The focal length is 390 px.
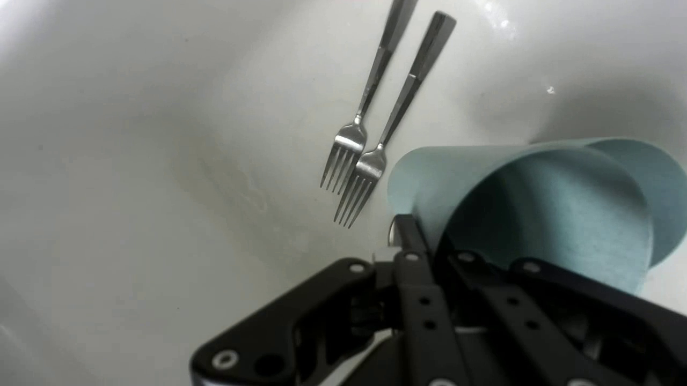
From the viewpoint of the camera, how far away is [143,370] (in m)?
0.268

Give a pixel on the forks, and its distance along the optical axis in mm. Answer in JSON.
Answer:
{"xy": [371, 162], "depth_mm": 387}

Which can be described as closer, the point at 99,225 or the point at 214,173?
the point at 99,225

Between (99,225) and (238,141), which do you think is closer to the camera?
(99,225)

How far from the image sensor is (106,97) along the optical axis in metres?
0.289

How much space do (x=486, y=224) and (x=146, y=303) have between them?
25.2 cm

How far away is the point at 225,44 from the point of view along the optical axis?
1.120 ft

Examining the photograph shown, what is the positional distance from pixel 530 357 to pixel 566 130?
323mm

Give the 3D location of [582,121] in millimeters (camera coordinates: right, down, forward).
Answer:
(203, -64, 339)

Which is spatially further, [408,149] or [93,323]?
[408,149]

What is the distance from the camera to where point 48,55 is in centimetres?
22.8

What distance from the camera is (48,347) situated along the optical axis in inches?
9.48

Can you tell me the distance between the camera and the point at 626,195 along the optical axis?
0.554ft

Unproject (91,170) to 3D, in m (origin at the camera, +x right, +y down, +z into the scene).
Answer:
(-0.197, -0.020, 0.304)

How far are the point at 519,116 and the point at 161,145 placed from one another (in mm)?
326

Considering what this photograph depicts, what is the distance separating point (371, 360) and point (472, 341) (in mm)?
25

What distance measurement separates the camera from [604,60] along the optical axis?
324mm

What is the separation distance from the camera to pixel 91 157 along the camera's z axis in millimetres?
303
